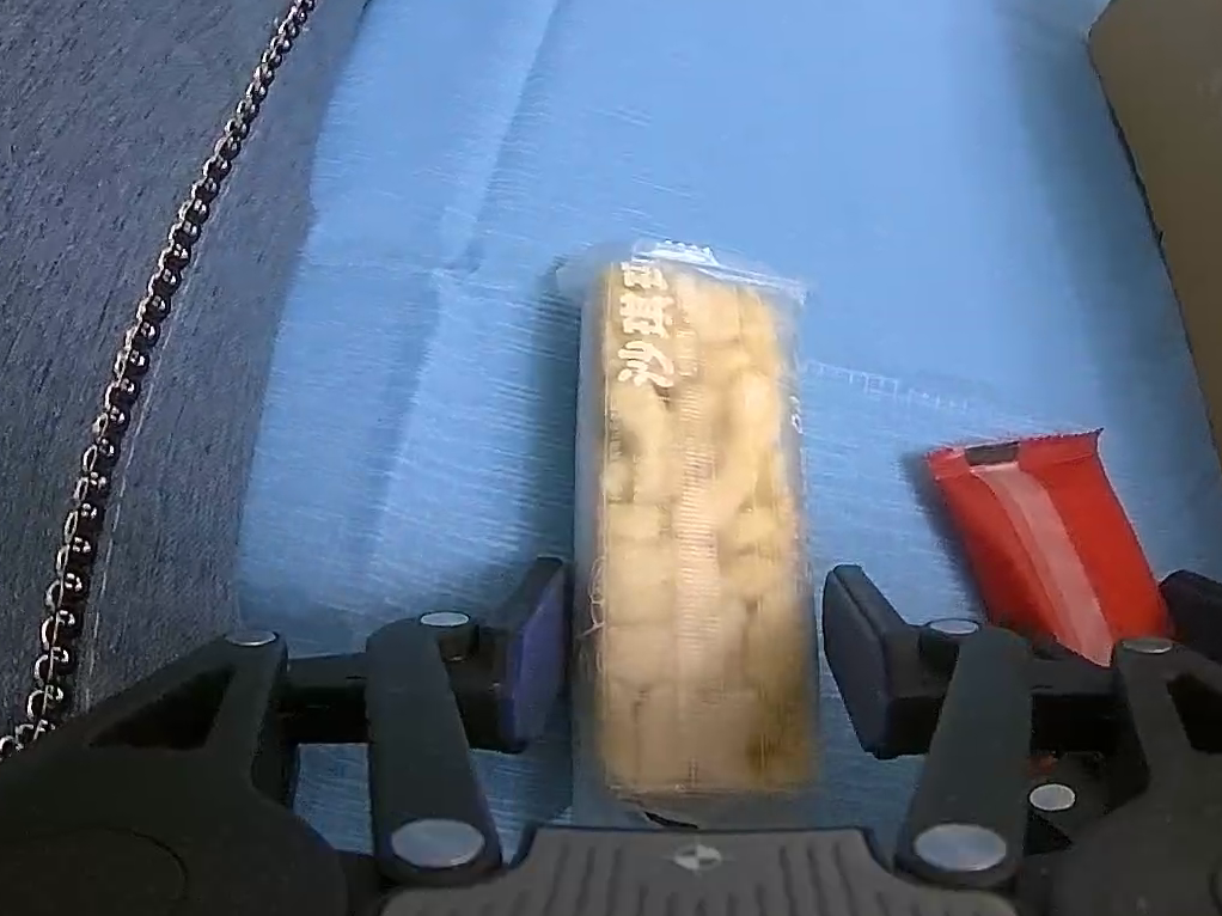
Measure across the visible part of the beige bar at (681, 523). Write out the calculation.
Physical size ~ 4.2 cm
Edges: (575, 529), (805, 518)
Size in the image = sqrt((805 - 575)**2 + (529 - 518)**2) = 230 px
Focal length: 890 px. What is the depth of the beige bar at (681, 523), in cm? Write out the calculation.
Depth = focal length * physical size / size in the image = 890 * 4.2 / 230 = 16.3 cm
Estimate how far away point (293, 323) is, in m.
0.19
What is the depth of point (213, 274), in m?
0.15
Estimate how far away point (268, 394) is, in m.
0.17
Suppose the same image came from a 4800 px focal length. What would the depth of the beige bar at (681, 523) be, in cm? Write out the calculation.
Depth = focal length * physical size / size in the image = 4800 * 4.2 / 230 = 87.7 cm
